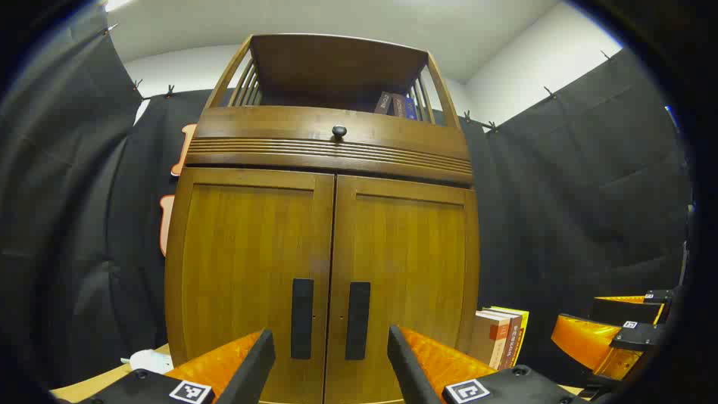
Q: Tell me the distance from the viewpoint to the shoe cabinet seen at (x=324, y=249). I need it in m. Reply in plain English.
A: It's roughly 0.375m from the lens.
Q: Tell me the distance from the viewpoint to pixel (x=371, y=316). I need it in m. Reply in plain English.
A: It's roughly 0.367m from the lens.
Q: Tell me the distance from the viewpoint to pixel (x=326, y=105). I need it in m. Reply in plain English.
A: It's roughly 0.893m from the lens.
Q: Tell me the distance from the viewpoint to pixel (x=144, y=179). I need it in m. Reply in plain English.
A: It's roughly 0.758m from the lens.
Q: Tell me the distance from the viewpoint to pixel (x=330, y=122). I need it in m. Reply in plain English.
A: It's roughly 0.448m from the lens.
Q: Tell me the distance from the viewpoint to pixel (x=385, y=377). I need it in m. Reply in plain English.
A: It's roughly 0.343m from the lens.
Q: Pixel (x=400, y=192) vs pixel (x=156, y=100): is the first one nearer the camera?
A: yes
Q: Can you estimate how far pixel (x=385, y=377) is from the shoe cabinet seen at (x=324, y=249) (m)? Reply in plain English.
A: Just about 0.312m.
